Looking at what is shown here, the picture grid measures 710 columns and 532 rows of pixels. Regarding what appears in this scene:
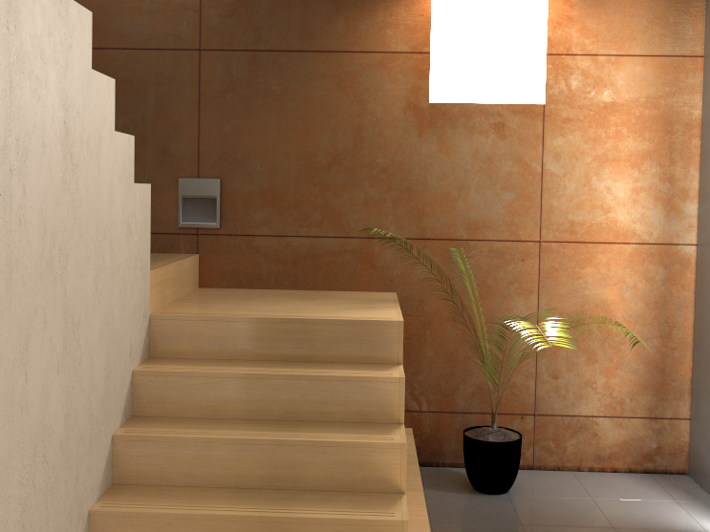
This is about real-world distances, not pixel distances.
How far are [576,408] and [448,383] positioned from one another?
684 mm

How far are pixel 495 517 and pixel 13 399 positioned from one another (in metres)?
2.41

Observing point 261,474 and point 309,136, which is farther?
point 309,136

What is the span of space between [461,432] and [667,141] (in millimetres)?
1859

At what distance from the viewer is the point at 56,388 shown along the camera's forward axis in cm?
247

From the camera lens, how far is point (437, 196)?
4.44 m

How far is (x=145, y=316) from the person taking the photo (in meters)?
3.44

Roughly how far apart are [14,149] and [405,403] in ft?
9.37

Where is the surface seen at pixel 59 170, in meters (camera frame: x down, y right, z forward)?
(-0.28, -0.86, 2.43)

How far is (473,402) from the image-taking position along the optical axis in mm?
4526

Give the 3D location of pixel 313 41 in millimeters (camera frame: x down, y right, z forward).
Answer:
(-1174, -215, 4383)

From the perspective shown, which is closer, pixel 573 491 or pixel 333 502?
pixel 333 502

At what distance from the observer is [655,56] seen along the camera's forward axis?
4359mm

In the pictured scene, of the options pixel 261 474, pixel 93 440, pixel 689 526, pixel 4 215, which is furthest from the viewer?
pixel 689 526

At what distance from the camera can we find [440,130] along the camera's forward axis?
441 cm

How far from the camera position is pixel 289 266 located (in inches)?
176

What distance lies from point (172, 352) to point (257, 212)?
1.17 metres

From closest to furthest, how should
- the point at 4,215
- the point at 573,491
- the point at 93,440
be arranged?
the point at 4,215 < the point at 93,440 < the point at 573,491

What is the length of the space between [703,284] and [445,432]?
152 cm

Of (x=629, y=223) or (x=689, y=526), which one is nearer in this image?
(x=689, y=526)

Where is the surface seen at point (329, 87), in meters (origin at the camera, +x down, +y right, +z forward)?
(-0.94, -0.14, 4.40)

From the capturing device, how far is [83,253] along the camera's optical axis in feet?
8.75

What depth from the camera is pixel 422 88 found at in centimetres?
439
